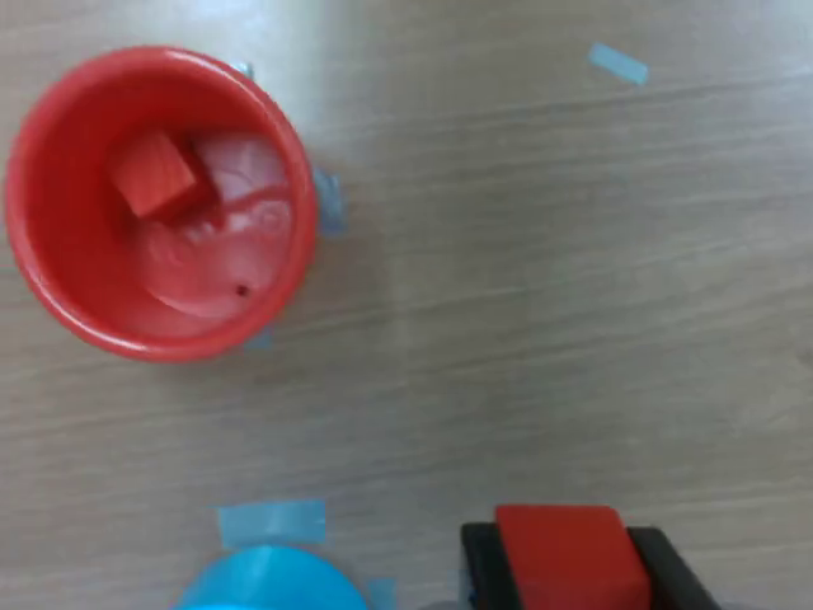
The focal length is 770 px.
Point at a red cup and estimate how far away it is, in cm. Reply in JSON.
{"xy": [175, 286], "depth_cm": 30.7}
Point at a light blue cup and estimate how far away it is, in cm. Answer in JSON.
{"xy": [258, 577], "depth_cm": 28.6}
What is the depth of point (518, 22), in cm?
30.5
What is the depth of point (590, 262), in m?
0.31
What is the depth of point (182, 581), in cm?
32.5
